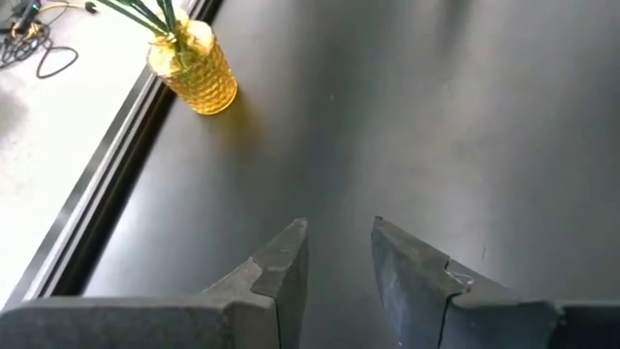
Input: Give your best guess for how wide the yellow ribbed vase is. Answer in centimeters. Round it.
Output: ~9 centimetres
